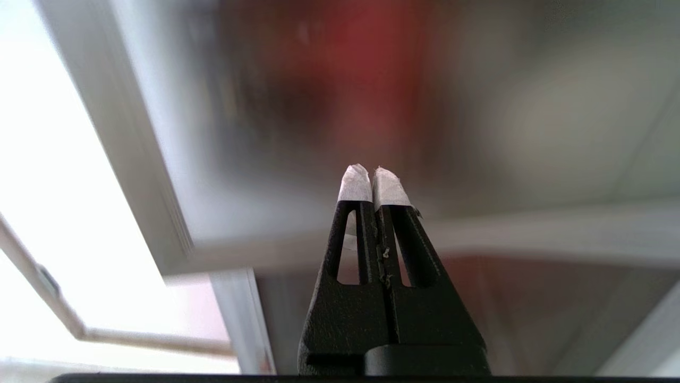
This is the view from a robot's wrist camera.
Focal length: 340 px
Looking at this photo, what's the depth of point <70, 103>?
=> Point <70, 103> sits about 624 millimeters away.
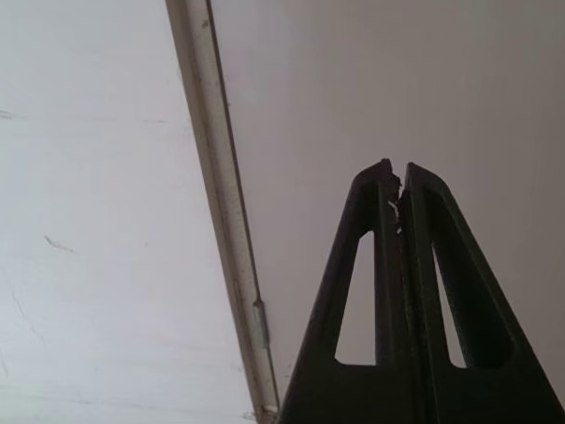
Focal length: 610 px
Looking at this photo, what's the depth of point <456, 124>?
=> Point <456, 124> sits about 657 millimeters away.
